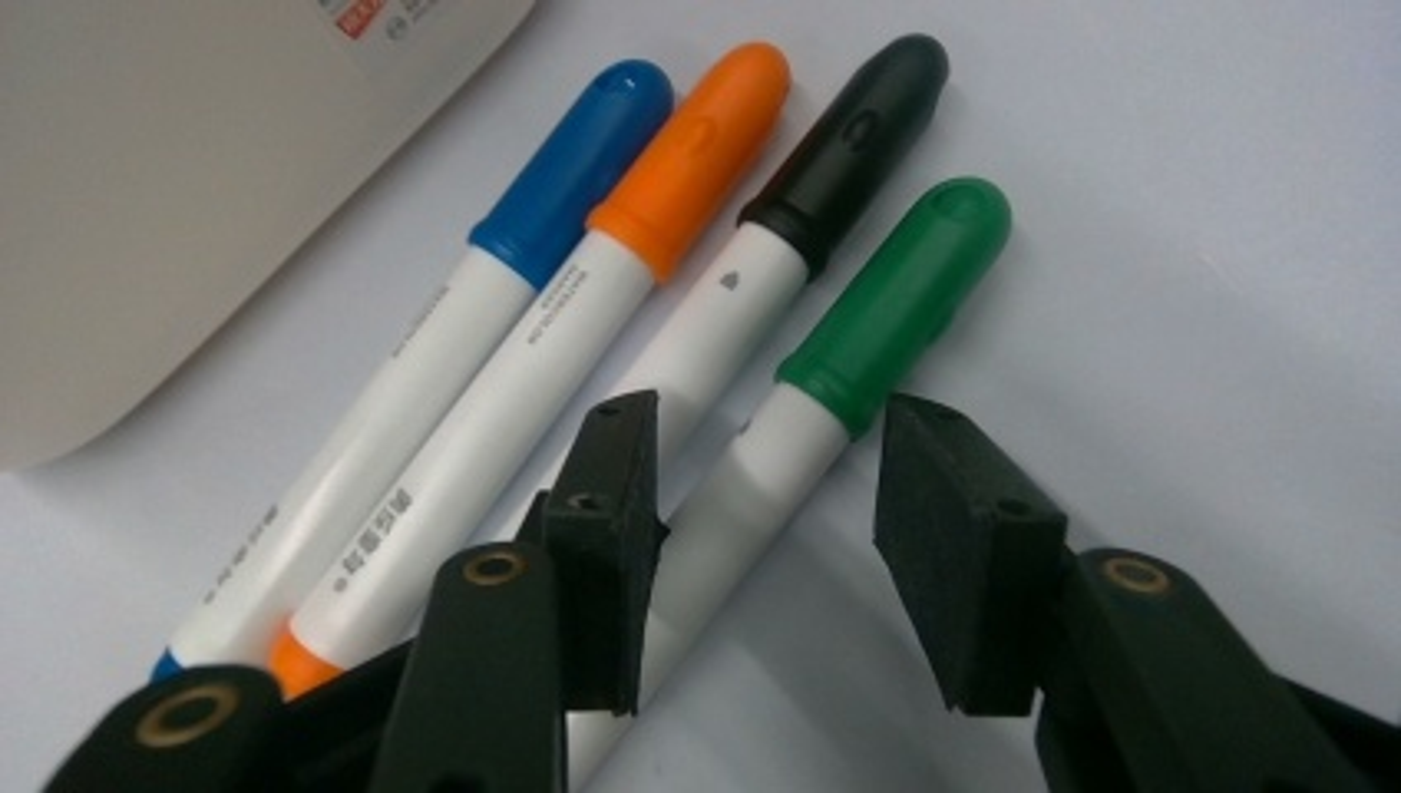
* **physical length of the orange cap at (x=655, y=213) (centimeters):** 4
